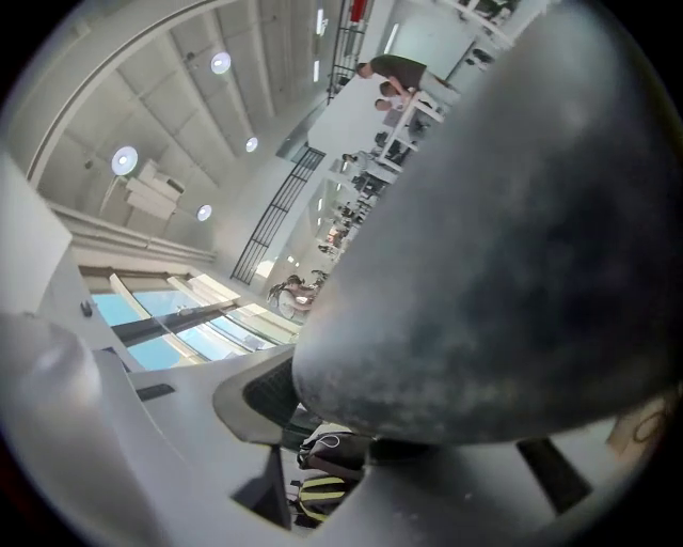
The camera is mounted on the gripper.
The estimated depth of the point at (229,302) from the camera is 3.99 m.
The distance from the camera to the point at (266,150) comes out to 5.92 m.
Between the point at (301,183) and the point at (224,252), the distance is 4.17 m.
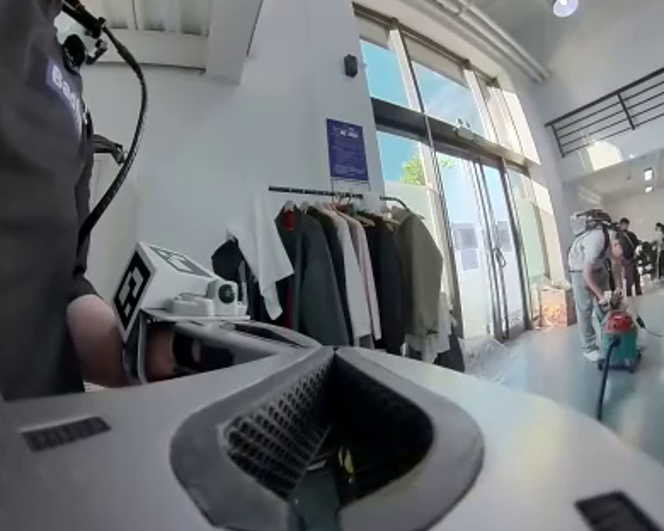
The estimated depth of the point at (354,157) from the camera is 1.72 m.
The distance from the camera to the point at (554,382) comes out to 1.66 m.
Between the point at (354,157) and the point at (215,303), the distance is 1.72 m.
